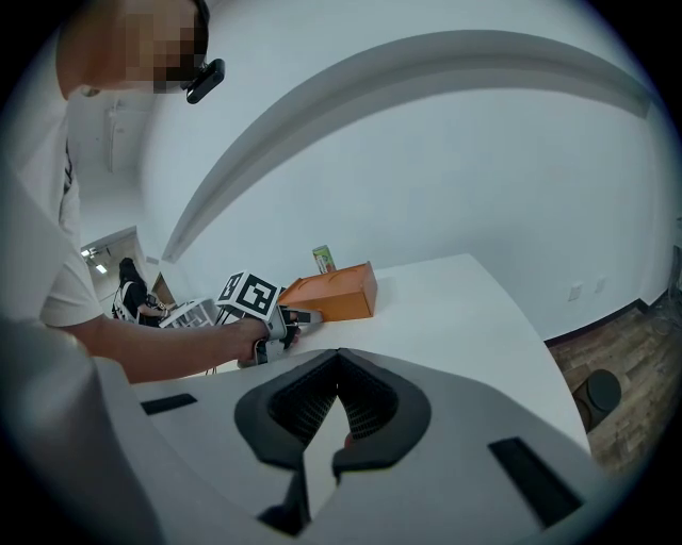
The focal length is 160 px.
**Question:** Along the viewing direction, how far away is the point at [224, 282], in inches? Roughly is fine.
**Answer:** 50 in.

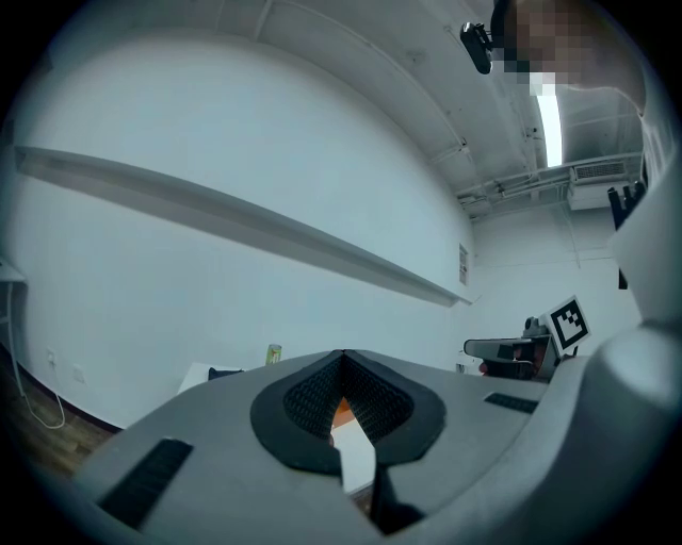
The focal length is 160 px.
**Question:** Along the viewing direction, how far away is the point at [449, 138], in inches? Roughly is fine.
**Answer:** 51 in.

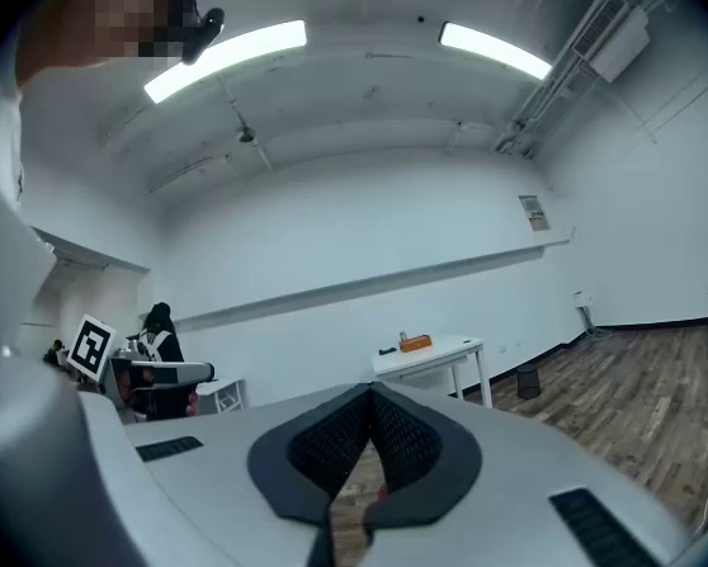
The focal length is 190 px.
**Question:** Along the viewing direction, how far away is the point at [253, 400], in inches? Roughly is fine.
**Answer:** 71 in.

